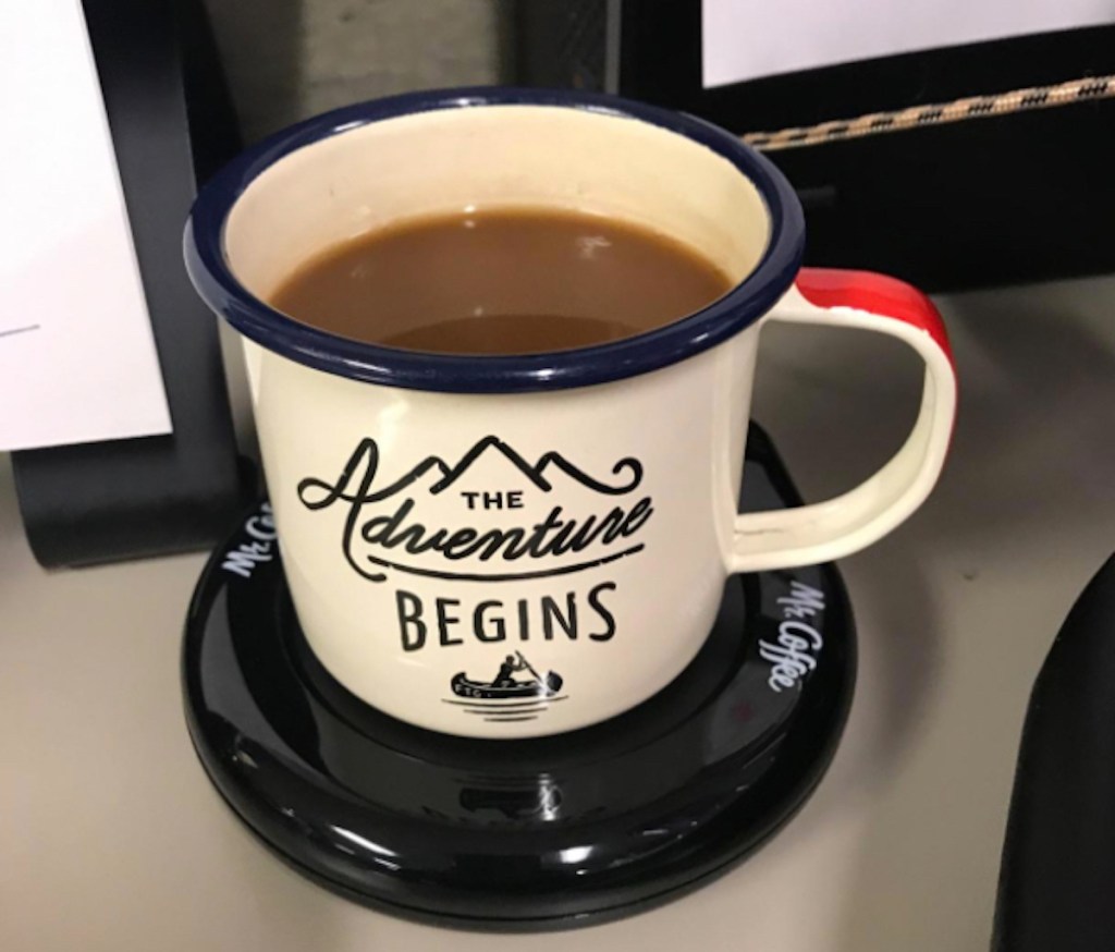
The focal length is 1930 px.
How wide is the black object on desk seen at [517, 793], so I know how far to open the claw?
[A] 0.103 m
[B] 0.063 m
A
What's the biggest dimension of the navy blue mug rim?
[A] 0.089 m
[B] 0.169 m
A
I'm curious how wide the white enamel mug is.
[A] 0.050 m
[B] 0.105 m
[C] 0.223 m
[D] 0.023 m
B
